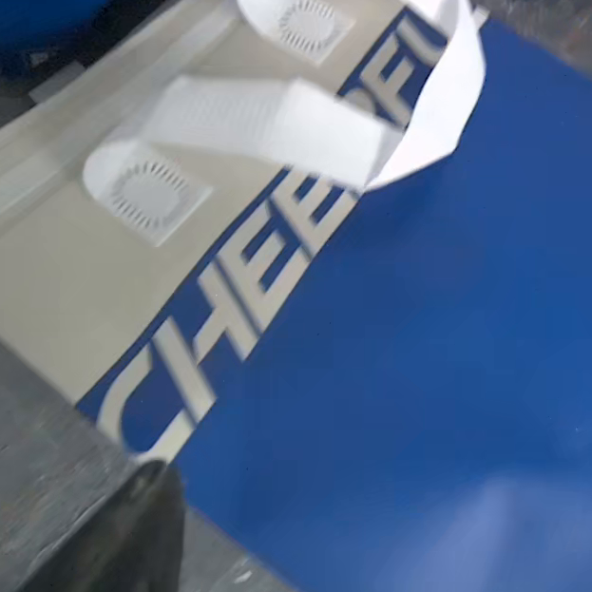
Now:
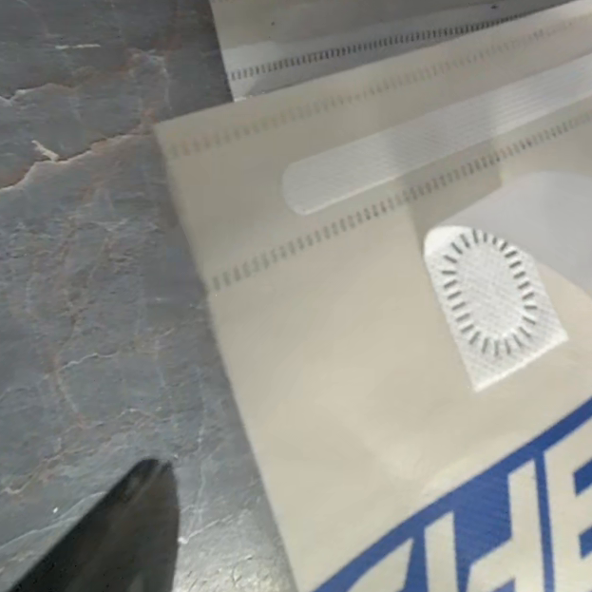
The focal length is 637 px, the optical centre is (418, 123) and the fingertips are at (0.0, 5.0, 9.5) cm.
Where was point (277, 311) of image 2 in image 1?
out of view
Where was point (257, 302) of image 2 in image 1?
out of view
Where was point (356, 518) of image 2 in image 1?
[100, 350]
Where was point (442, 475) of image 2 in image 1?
[153, 301]
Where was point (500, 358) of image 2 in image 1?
[169, 223]
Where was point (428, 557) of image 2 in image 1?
[161, 347]
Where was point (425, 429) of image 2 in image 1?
[130, 283]
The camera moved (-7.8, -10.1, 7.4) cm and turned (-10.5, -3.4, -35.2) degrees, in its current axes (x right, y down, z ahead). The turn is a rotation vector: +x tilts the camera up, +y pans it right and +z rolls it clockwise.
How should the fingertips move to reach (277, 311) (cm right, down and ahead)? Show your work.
Match in image 1: out of view, so can't triangulate
Depth by eye ≈ 11.9 cm
Right of the camera ≈ -2.6 cm
Down from the camera ≈ 3.3 cm
Offset = (right, down, depth) - fingertips = (-2.6, 3.3, 11.9) - (0.0, 5.0, 9.5) = (-2.6, -1.7, 2.4) cm
Between the fingers? no
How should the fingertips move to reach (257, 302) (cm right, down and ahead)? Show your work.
Match in image 1: out of view, so can't triangulate
Depth by eye ≈ 11.7 cm
Right of the camera ≈ -2.9 cm
Down from the camera ≈ 3.1 cm
Offset = (right, down, depth) - fingertips = (-2.9, 3.1, 11.7) - (0.0, 5.0, 9.5) = (-2.9, -1.9, 2.2) cm
Between the fingers? no
